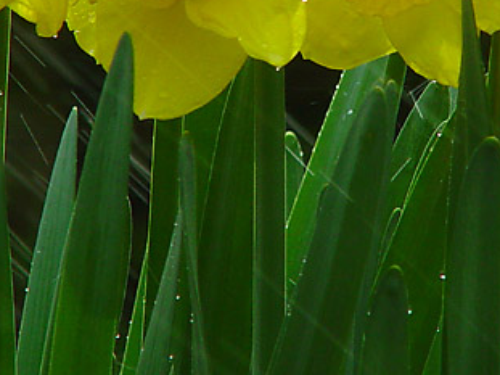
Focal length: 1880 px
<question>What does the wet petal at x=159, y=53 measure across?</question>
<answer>0.03 metres.</answer>
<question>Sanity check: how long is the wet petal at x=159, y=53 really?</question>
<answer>0.04 metres.</answer>
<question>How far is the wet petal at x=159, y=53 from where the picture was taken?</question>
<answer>0.49 metres.</answer>
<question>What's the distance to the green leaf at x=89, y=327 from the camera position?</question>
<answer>0.50 metres.</answer>
